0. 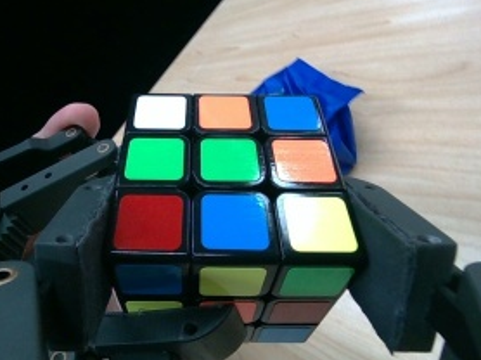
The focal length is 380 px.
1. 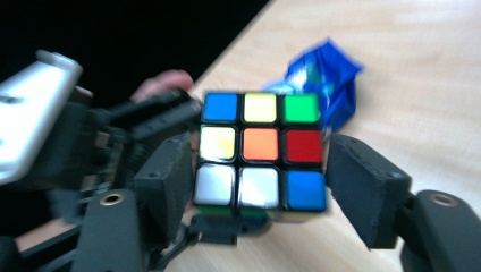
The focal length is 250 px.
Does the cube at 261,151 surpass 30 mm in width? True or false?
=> true
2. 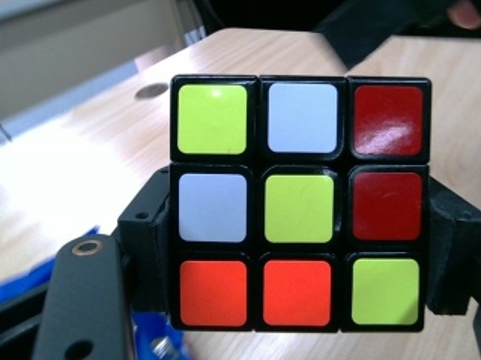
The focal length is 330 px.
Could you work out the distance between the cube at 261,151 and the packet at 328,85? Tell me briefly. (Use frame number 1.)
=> About 205 mm.
